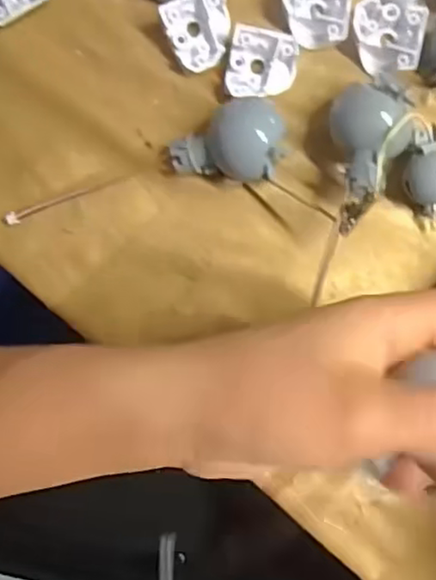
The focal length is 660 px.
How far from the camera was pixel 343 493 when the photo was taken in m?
0.308

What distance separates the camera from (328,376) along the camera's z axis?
0.189m

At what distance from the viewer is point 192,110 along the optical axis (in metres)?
0.316

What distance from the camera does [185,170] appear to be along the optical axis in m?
0.300

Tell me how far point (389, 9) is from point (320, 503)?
0.233 meters

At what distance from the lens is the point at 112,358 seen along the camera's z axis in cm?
20.4

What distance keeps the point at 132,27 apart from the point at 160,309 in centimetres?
13.8

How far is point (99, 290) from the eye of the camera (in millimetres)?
313

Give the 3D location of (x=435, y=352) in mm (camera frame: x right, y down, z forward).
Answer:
(73, 21, 219)

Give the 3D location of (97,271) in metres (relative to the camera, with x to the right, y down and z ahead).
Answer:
(-0.057, -0.009, 0.312)

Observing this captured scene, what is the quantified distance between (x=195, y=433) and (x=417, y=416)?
64 mm

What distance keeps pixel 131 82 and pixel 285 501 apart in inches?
8.40

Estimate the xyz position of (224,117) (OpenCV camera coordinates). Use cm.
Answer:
(0.3, -7.7, 29.2)

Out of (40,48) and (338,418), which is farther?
(40,48)

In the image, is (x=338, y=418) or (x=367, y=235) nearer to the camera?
(x=338, y=418)

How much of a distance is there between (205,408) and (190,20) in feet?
0.663

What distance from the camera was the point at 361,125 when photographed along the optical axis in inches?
11.16

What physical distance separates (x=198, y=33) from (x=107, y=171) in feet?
0.259

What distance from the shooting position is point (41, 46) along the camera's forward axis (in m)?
0.322

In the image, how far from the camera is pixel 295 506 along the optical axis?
0.310m

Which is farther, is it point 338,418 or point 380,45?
point 380,45
